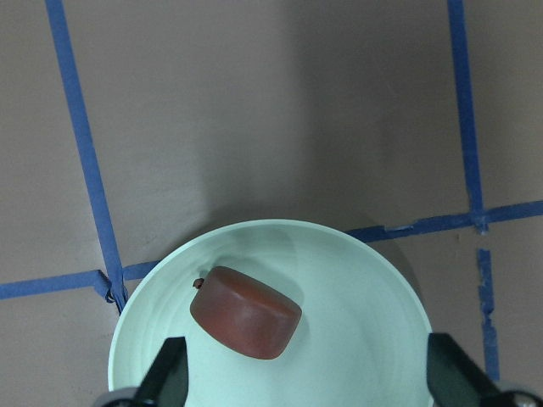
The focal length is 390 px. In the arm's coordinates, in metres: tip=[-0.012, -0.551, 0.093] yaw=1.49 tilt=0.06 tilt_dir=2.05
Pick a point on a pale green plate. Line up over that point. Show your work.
Pale green plate: at (355, 352)
Where the gripper would land: (287, 283)
Error right in the image ~ 0.043 m
Error up in the image ~ -0.048 m
Image right, in the arm's axes = (cos(yaw), sin(yaw)) = (cos(1.49), sin(1.49)) = (0.081, 0.997)
Image up, in the arm's axes = (-sin(yaw), cos(yaw)) = (-0.997, 0.081)
Move = error right * image right + error up * image up = 0.043 * (0.081, 0.997) + (-0.048) * (-0.997, 0.081) = (0.051, 0.039) m
Goal = tip + move = (-0.012, -0.551) + (0.051, 0.039) = (0.039, -0.512) m
Length of the move = sqrt(0.051**2 + 0.039**2) = 0.064 m
Lined up already (within 0.02 m)? 0.064 >= 0.02, so no
